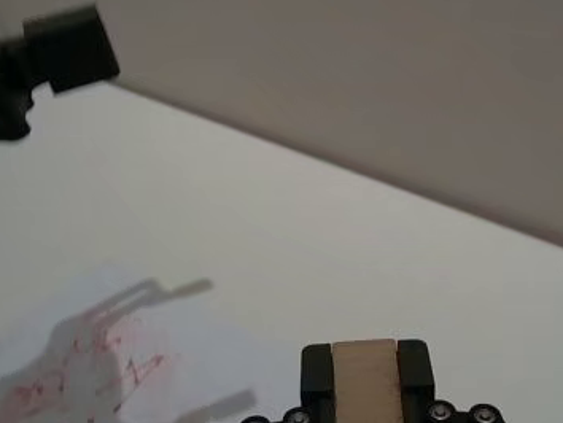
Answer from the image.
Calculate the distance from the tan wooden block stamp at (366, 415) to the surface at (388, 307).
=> about 6.9 in
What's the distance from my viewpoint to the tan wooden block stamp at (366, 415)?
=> about 5.8 in
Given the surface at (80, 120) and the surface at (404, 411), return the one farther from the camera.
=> the surface at (80, 120)
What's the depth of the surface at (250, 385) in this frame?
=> about 11.6 in
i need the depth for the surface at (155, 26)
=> about 19.5 in
